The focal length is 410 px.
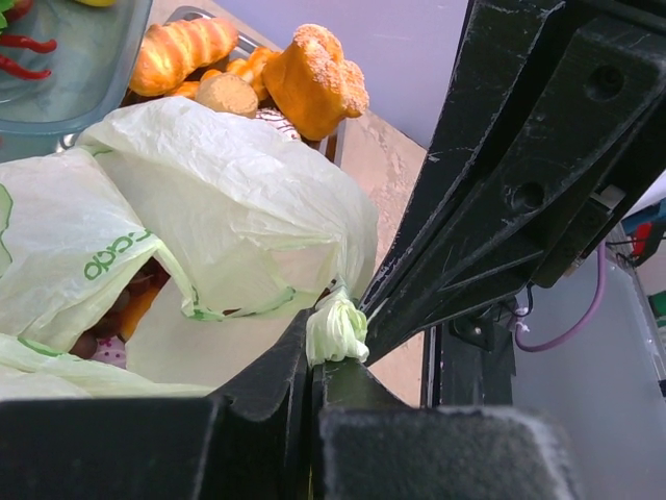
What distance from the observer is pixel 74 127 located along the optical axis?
0.283m

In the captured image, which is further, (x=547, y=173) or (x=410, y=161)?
(x=410, y=161)

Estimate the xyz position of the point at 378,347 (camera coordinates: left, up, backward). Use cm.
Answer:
(-1.3, -3.3, -14.2)

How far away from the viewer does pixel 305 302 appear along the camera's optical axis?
0.594 ft

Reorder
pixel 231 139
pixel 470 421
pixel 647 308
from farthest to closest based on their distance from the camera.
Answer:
pixel 647 308
pixel 231 139
pixel 470 421

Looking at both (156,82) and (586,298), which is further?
(586,298)

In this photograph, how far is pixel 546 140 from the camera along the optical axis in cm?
10.8

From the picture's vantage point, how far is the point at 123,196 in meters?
0.211

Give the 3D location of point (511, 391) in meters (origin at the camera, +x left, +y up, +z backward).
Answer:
(-0.213, -0.171, -0.500)

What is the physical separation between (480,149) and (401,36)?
0.583m

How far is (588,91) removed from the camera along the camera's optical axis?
0.322 ft

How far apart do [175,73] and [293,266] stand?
0.322 metres

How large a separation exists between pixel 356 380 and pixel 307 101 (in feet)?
1.434

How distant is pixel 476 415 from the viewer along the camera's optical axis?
1.32 inches

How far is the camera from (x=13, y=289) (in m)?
0.186

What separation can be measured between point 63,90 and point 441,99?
53.8cm

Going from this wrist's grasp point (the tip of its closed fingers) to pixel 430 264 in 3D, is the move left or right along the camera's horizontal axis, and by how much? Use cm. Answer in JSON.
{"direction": "right", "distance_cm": 3.7}

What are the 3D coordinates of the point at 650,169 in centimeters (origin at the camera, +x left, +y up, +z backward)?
(-9.6, 2.6, -12.4)

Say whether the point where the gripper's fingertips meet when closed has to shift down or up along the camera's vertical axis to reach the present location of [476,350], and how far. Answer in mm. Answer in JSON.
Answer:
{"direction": "down", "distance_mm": 97}

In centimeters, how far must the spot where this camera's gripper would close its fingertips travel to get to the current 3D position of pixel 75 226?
13.3

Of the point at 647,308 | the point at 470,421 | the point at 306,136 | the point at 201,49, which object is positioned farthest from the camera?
the point at 647,308

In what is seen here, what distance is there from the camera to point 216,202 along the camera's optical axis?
0.607 feet

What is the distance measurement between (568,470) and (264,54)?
1.917ft

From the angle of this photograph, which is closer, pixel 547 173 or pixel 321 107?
pixel 547 173

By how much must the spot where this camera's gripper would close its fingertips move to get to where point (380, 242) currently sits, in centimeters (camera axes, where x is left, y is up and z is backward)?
(-6.0, 3.8, -37.1)

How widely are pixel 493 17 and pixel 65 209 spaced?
202 millimetres

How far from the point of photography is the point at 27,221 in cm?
19.3
